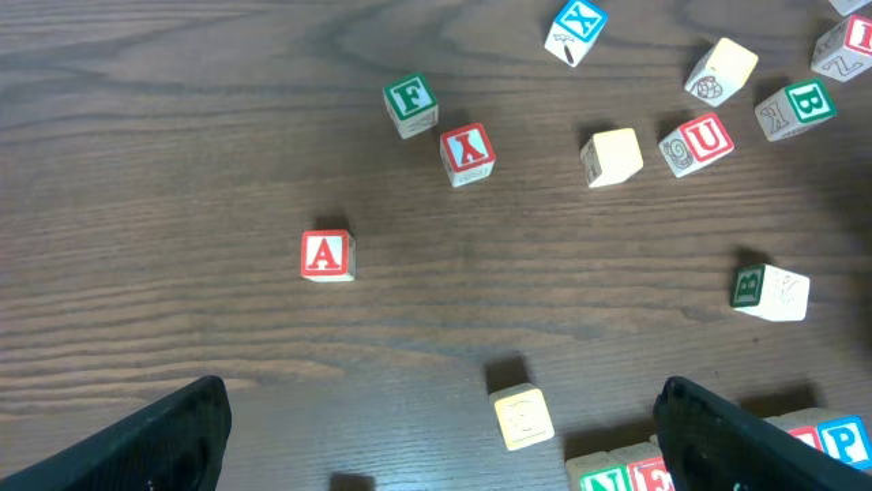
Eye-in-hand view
### Which vertical direction in the image is the green-lettered cube at [410, 97] from the yellow-faced cube at [519, 401]? Answer up or down.
Up.

### How should the gripper move laterally to back off from the yellow-faced cube at [519, 401]: to the right or to the left?
Left.

### In the camera image, which side of the green-lettered cube at [410, 97] is the gripper on: left or right?
Right.

